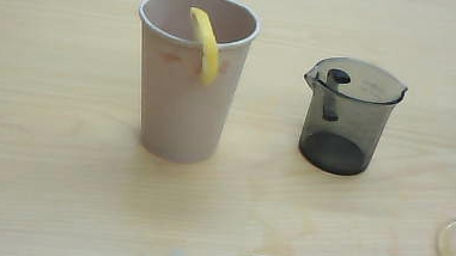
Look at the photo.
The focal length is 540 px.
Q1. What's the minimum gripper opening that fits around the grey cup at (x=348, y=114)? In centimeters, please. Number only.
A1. 5.0

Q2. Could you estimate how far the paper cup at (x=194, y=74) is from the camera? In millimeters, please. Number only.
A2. 303

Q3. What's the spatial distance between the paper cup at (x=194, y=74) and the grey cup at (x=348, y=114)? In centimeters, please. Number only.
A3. 10.5

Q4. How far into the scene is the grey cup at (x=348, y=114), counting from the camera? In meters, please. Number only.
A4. 0.339

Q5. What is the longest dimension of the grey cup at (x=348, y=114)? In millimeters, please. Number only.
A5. 81

